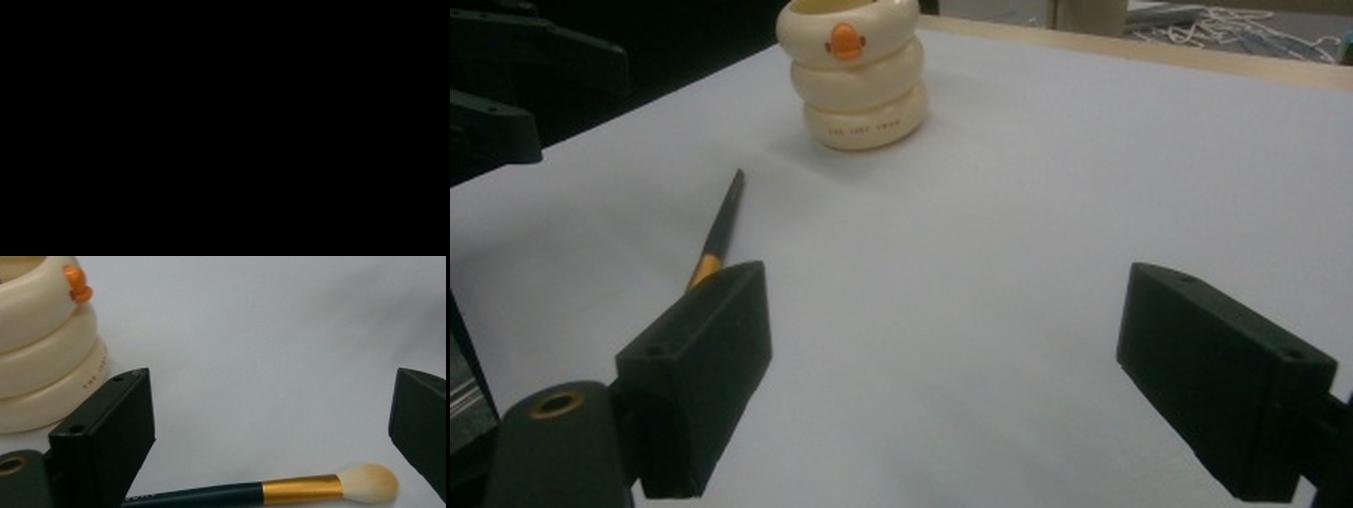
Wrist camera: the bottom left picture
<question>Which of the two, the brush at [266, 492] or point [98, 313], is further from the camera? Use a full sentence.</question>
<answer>Between point [98, 313] and the brush at [266, 492], the one that lies farther from the camera is point [98, 313].</answer>
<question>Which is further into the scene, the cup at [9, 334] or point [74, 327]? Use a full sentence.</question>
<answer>Measured from the camera, the farther of the cup at [9, 334] and point [74, 327] is point [74, 327].</answer>
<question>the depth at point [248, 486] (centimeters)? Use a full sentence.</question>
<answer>Point [248, 486] sits 18.4 centimetres from the camera.</answer>
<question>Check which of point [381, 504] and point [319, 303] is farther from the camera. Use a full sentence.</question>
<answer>Of point [381, 504] and point [319, 303], the one sitting further away is point [319, 303].</answer>
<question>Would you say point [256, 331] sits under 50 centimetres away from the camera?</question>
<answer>Yes</answer>
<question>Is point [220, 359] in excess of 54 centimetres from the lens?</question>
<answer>No</answer>
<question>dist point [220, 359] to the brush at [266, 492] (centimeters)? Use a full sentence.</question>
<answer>Point [220, 359] and the brush at [266, 492] sit about 12.5 centimetres from each other.</answer>
